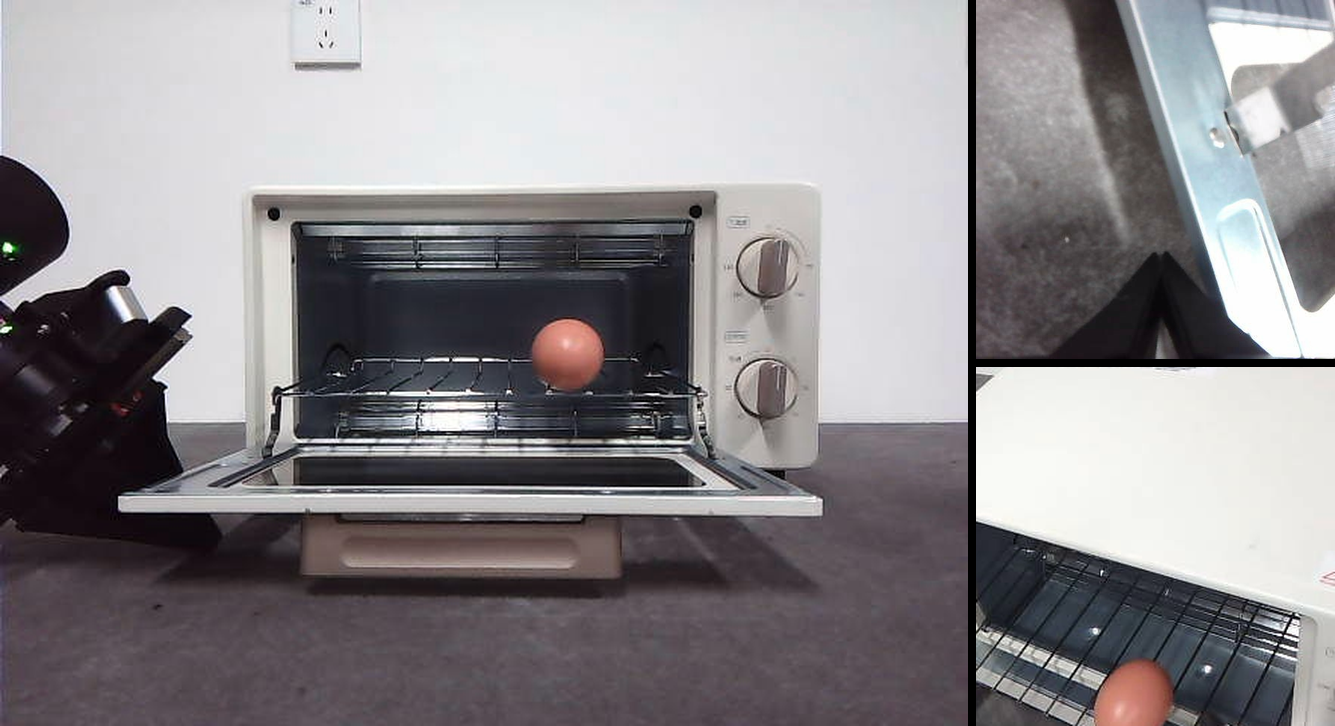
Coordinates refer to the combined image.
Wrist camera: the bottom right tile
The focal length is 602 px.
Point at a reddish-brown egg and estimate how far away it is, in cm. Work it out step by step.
Position in the image: (1134, 704)
Edge pixels: (1103, 684), (1162, 724)
Apparent size = sqrt((1162 - 1103)^2 + (724 - 684)^2) = 71 px
True size: about 4.4 cm
Distance from the camera = focal length * true size / apparent size = 602 * 4.4 / 71 = 37.3 cm
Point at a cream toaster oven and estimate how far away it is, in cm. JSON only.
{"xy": [1190, 446], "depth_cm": 35.9}
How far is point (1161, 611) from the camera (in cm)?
52.0
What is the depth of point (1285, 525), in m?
0.297
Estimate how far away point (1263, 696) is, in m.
0.449
